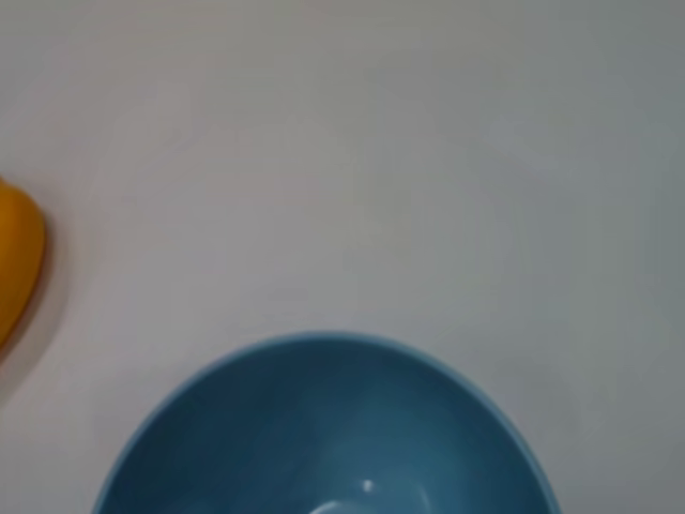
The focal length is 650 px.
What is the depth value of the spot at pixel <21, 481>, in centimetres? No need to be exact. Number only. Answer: 30
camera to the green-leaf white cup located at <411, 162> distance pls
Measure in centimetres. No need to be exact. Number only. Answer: Not in view.
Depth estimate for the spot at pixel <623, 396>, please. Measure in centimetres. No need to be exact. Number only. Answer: 27
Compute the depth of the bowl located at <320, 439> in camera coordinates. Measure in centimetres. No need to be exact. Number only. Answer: 25
